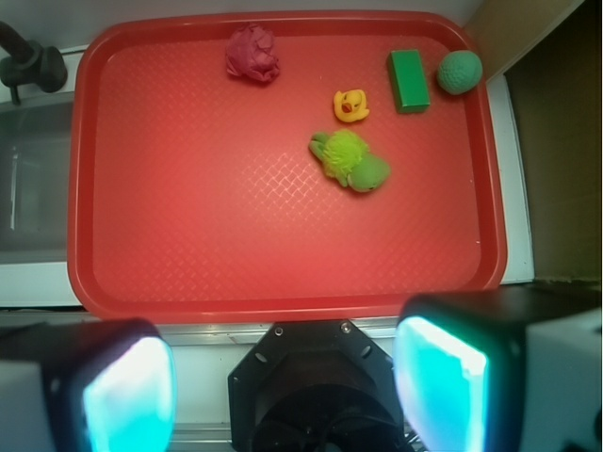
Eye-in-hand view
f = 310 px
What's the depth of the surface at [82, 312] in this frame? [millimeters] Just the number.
303
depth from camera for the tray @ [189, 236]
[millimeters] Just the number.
298
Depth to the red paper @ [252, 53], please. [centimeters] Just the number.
29.7
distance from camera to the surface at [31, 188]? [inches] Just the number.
12.4
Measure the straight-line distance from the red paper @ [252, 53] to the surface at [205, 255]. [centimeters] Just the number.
20.2
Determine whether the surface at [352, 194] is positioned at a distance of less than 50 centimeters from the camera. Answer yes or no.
Yes
